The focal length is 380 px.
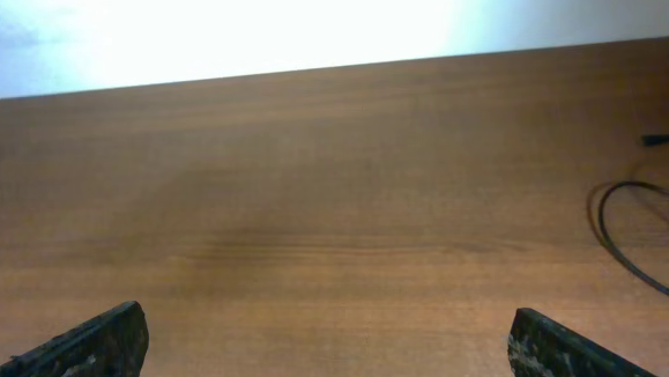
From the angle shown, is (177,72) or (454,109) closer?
(454,109)

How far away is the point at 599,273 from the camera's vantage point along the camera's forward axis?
0.445 m

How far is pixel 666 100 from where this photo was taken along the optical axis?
596 mm

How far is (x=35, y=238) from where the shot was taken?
22.96 inches

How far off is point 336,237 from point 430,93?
0.331 meters

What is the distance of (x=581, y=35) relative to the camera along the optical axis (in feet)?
2.263

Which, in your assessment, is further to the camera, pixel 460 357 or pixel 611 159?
pixel 611 159

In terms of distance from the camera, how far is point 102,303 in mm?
500

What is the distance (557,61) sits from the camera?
683mm

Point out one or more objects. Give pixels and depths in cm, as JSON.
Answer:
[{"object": "pale wall strip", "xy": [253, 32], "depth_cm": 70.2}]

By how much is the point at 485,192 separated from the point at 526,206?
0.055 meters

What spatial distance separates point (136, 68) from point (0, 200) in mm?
345

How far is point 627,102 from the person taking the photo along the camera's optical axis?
0.603m

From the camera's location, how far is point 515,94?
64.5 cm

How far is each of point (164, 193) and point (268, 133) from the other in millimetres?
200

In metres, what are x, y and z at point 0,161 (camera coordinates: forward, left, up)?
(0.710, 0.644, 0.052)

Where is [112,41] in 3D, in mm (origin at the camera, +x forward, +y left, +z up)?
(722, 432, 286)

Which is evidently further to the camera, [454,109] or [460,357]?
[454,109]
